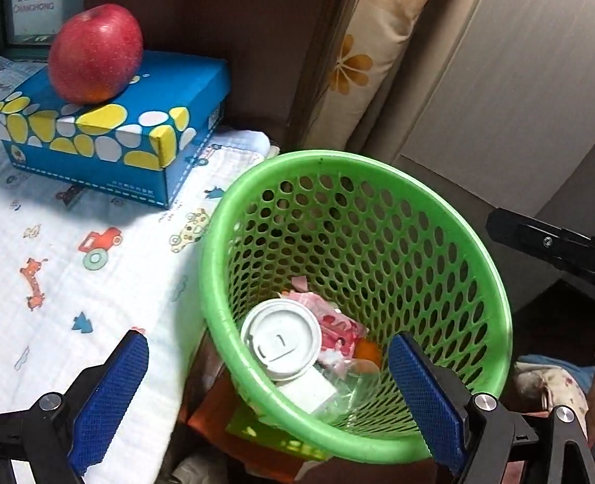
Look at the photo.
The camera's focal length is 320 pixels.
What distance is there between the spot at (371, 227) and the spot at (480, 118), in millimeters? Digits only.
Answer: 351
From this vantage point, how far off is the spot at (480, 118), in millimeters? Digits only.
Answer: 488
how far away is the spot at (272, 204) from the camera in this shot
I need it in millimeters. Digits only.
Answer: 293
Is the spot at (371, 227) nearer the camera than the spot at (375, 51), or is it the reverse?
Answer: spot at (371, 227)
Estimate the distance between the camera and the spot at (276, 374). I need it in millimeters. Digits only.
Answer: 327
